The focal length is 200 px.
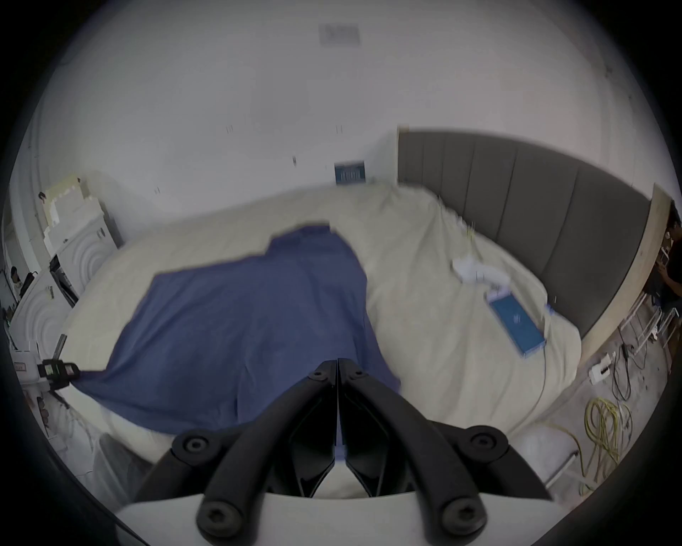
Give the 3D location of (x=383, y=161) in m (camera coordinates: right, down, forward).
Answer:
(0.249, -0.663, 1.065)

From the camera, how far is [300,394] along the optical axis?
70 millimetres

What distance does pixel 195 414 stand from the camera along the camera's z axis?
20.5 cm

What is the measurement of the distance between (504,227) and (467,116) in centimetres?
114.7

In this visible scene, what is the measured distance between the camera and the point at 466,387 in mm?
217

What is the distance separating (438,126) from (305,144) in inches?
32.49

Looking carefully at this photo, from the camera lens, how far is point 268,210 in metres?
0.81

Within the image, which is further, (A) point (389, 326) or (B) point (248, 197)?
(B) point (248, 197)

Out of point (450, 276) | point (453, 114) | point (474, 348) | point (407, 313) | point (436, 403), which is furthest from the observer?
point (453, 114)

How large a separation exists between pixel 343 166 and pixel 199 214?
37.27 inches

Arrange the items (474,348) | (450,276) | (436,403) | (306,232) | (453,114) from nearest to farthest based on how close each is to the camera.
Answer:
(436,403) → (474,348) → (450,276) → (306,232) → (453,114)

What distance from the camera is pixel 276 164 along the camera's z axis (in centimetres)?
99.7

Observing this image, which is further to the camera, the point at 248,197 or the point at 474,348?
the point at 248,197

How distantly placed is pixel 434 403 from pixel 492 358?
121 mm

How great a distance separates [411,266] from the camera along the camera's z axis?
0.41 meters

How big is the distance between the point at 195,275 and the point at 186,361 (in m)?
0.28

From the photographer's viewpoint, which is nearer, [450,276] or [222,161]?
[450,276]

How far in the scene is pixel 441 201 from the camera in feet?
2.06

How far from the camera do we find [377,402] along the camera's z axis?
0.06 meters

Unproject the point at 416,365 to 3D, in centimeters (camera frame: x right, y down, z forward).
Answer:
(10.9, 13.3, 25.9)

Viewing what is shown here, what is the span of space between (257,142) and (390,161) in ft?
2.54

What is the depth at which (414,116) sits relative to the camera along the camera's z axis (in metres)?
0.90

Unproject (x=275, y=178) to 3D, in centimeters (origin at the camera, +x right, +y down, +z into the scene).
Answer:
(-38.0, -54.6, 104.3)
